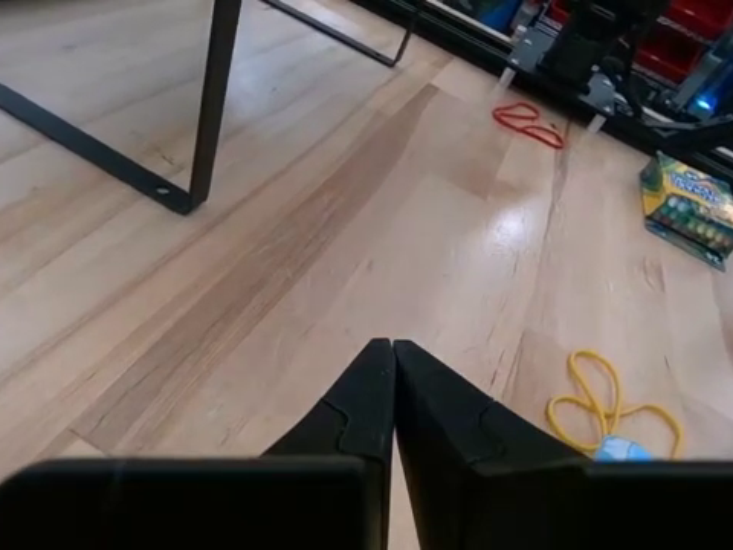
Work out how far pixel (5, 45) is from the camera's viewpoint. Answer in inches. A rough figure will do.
11 in

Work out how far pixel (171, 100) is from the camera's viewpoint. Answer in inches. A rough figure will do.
12 in

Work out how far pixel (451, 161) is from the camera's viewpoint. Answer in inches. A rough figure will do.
15 in

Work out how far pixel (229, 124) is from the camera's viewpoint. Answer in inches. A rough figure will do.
12 in

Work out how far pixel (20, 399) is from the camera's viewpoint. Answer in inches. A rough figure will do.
6 in

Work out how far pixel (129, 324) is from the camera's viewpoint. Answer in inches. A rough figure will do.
7 in

